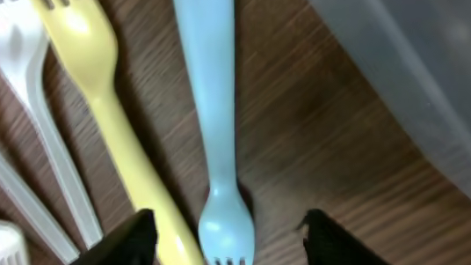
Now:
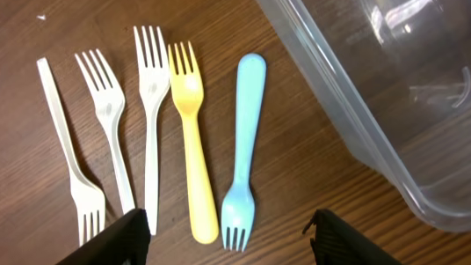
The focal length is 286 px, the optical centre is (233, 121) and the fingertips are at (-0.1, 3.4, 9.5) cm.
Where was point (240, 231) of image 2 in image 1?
[237, 262]
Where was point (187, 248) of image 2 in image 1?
out of view
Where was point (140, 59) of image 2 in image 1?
out of view
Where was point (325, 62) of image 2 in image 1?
out of view
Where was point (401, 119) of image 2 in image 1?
out of view
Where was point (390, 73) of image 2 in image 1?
out of view
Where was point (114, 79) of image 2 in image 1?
out of view
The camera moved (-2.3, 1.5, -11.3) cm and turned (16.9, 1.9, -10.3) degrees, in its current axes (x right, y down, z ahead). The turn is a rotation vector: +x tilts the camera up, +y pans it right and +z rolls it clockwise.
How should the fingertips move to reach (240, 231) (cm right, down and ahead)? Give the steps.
Same point in image 1: (237, 262)
Lens distortion: small
Corrected for the turn = (237, 262) rotated by (-16.9, -1.9, 10.3) degrees = (187, 386)
Shift in y = 386 - 231 = 155 px
Pixels from centre = 386 - 121 = 265 px
Depth = (focal length · move down - pixels from centre · move ahead) / shift = (286 · 1.5 - 265 · (-11.3)) / 155 = (429 - (-2994.5)) / 155 = 3423.5 / 155 = 22.1 cm
Right of the camera = (x - centre x) · depth / focal length = (240 - 233) · 22.1 / 286 = 0.5 cm
Down from the camera = (y - centre y) · depth / focal length = (231 - 121) · 22.1 / 286 = 8.5 cm
Offset = (right, down, depth) - fingertips = (0.5, 8.5, 22.1) - (-0.1, 3.4, 9.5) = (0.6, 5.1, 12.6) cm
Between the fingers? no
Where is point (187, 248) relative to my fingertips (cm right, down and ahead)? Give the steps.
Same point in image 1: out of view, so can't triangulate
Depth ≈ 23.6 cm
Right of the camera = (x - centre x) · depth / focal length = (187 - 233) · 23.6 / 286 = -3.8 cm
Down from the camera = (y - centre y) · depth / focal length = (248 - 121) · 23.6 / 286 = 10.5 cm
Offset = (right, down, depth) - fingertips = (-3.8, 10.5, 23.6) - (-0.1, 3.4, 9.5) = (-3.7, 7.1, 14.1) cm
Between the fingers? no
